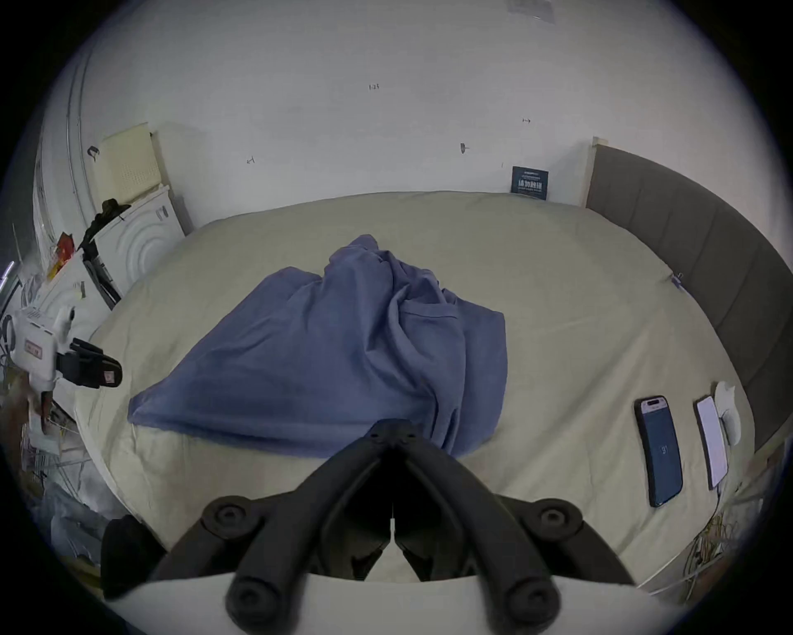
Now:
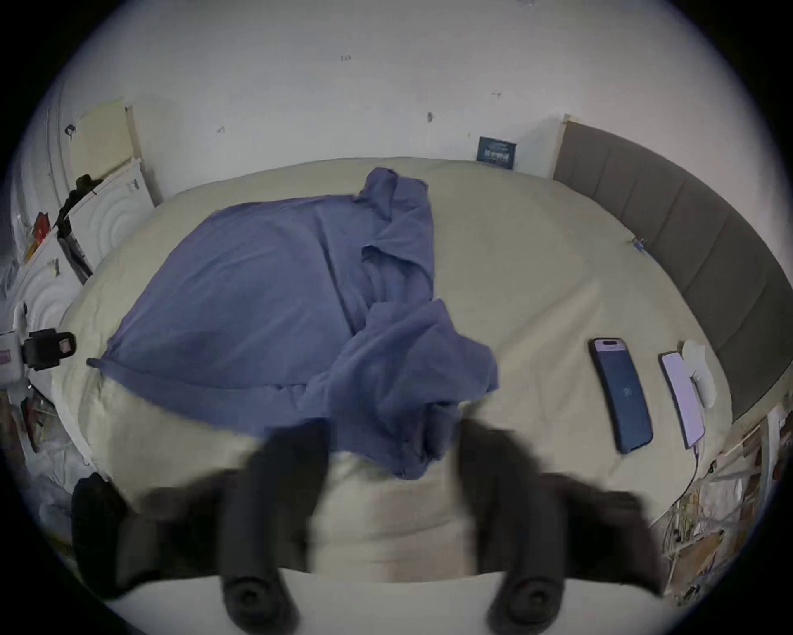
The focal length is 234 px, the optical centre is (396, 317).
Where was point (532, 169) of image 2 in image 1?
[565, 197]
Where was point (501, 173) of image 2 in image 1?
[536, 205]
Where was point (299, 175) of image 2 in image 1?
[335, 212]
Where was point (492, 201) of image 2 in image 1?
[537, 246]
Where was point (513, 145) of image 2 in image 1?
[545, 173]
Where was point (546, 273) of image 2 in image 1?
[597, 333]
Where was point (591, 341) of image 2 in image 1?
[637, 403]
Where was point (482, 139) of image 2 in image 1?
[515, 168]
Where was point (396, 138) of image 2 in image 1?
[430, 170]
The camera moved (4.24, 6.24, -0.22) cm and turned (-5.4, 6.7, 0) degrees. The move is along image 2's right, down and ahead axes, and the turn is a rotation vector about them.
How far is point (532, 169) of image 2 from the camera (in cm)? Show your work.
Same point in image 1: (565, 197)
Lens distortion: too large to triangulate
Estimated depth ~ 83.1 cm
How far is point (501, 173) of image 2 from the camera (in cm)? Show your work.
Same point in image 1: (536, 205)
Lens distortion: too large to triangulate
Estimated depth ~ 67.8 cm
